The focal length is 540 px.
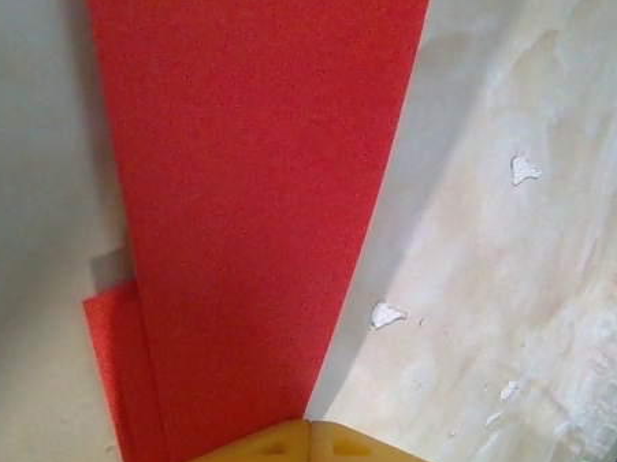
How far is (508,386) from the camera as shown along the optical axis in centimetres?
15.9

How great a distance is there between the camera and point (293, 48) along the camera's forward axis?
0.07 m

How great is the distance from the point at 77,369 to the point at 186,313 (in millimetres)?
14

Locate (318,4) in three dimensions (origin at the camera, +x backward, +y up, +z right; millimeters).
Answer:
(-66, 27, 1)

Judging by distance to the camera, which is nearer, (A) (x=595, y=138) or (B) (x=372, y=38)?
(B) (x=372, y=38)

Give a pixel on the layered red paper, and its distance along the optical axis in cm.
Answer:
[259,167], 6.7 cm

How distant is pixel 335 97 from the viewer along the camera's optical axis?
2.86 inches

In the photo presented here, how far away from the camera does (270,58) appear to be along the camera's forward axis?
0.208 ft

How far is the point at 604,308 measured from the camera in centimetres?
21.3

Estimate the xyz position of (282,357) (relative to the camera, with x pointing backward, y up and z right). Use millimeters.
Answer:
(-81, -19, -4)

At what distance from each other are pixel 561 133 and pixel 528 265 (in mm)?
35

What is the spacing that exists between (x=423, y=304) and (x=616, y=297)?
150mm

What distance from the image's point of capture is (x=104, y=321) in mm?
60

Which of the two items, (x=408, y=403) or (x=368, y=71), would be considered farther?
(x=408, y=403)

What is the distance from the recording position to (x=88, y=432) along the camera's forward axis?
2.50 inches

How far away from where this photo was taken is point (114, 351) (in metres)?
0.06

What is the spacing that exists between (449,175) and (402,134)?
0.02 metres

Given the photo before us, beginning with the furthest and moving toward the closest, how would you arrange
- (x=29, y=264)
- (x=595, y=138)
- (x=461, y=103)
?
1. (x=595, y=138)
2. (x=461, y=103)
3. (x=29, y=264)
